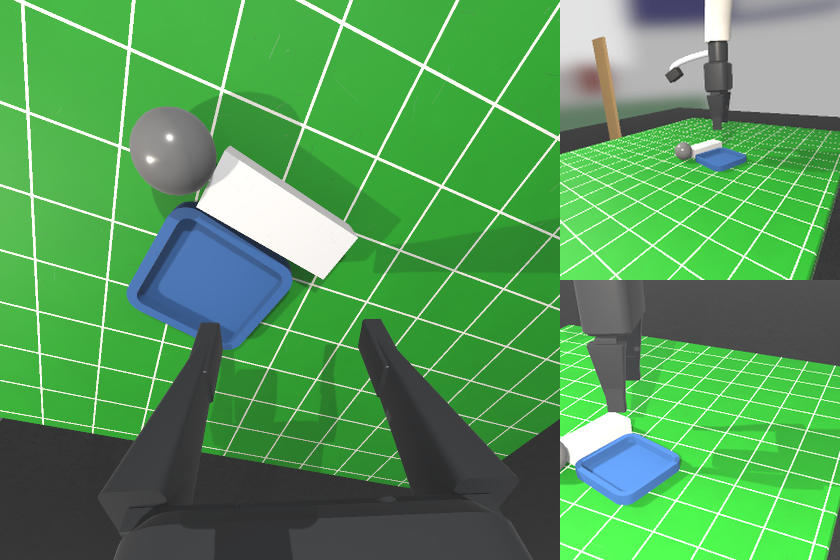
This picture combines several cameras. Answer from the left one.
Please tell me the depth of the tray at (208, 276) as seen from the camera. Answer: 8.4 in
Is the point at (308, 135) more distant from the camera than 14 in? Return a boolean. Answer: false
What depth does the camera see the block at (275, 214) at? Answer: 6.7 in
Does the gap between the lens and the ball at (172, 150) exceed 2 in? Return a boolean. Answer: true
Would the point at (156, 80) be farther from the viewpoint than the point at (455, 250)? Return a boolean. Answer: false
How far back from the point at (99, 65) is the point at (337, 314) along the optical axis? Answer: 3.5 in
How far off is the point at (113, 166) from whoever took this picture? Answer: 6.9 in
